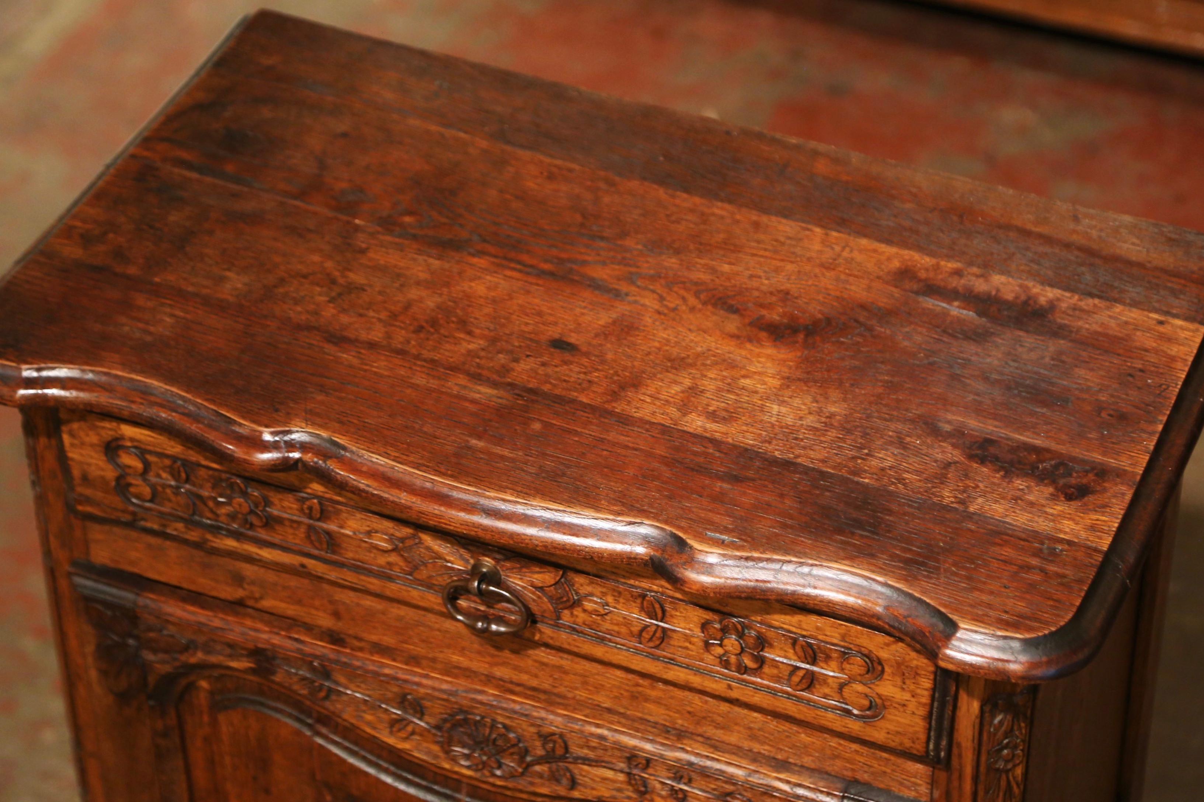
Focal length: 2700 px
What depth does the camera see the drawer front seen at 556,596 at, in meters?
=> About 1.710 meters.
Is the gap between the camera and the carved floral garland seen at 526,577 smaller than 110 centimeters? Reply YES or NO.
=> NO.
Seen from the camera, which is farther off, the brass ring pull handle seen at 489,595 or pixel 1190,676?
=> Pixel 1190,676.
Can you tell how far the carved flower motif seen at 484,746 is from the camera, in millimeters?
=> About 1826 millimeters.
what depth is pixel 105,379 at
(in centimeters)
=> About 171.5 centimeters.
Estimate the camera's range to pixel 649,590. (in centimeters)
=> About 167.3 centimeters.
